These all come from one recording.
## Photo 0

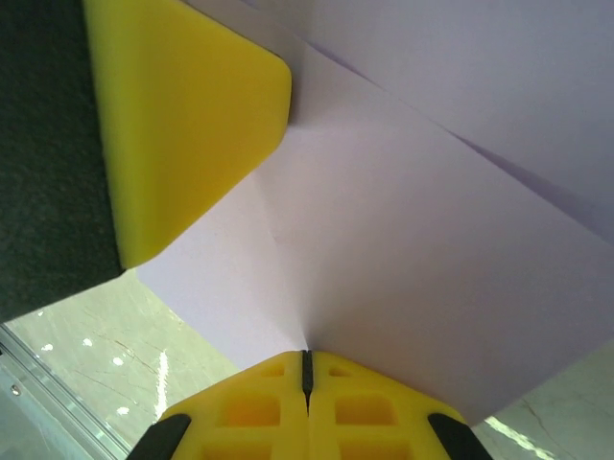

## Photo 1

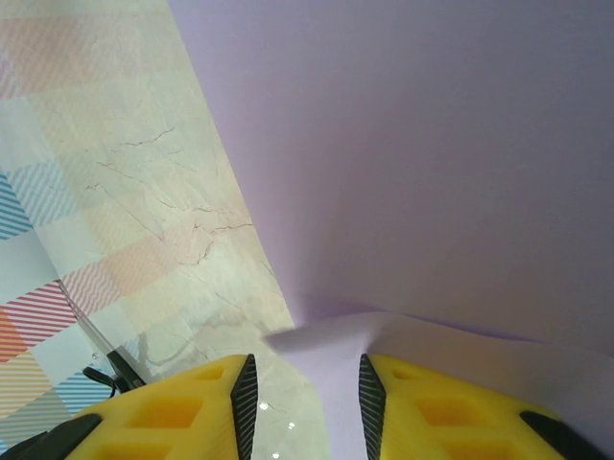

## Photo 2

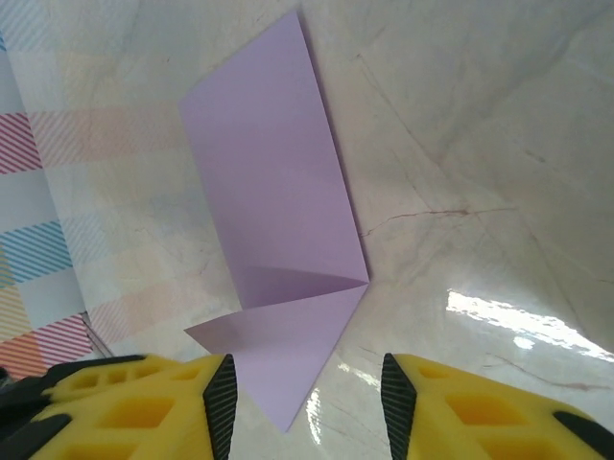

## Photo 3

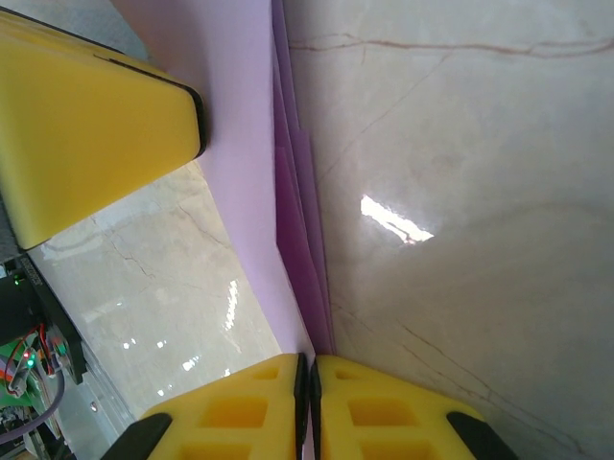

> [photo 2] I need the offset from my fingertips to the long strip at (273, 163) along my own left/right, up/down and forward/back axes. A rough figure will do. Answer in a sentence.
Relative to the jaws and in their own frame, the long strip at (273, 163) is 1cm left, 3cm up and 9cm forward.
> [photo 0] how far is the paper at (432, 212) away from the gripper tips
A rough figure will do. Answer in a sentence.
From the end effector fingertips to the paper at (432, 212) it is 5cm.
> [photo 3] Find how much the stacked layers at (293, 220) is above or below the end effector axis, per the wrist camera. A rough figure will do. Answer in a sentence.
For the arm to point straight at the stacked layers at (293, 220), its up/down shift in the gripper's own frame is 4cm up.
